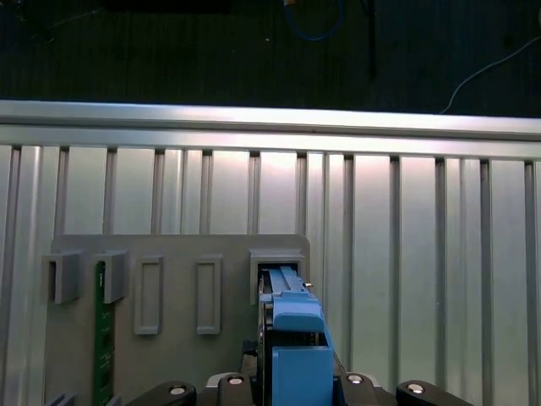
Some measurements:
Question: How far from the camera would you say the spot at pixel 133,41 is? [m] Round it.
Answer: Estimated at 1.10 m.

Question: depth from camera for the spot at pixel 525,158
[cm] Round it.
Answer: The spot at pixel 525,158 sits about 29 cm away.

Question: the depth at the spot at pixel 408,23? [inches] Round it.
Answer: I'd estimate 44 in.

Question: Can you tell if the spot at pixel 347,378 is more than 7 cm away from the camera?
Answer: yes

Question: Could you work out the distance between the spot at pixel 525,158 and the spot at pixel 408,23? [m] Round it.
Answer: Roughly 1.05 m in a straight line.

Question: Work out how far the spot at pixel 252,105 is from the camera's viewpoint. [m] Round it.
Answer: 1.09 m from the camera.

